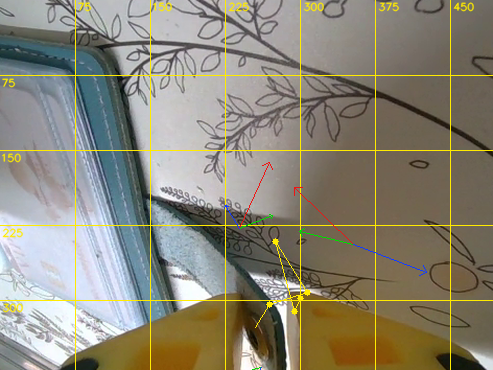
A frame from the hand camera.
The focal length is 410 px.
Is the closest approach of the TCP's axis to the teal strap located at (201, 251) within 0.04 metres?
yes
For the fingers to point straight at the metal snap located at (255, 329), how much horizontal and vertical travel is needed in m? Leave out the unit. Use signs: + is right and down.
(-0.002, +0.005)
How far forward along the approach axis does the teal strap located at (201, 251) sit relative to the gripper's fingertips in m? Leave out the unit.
0.017
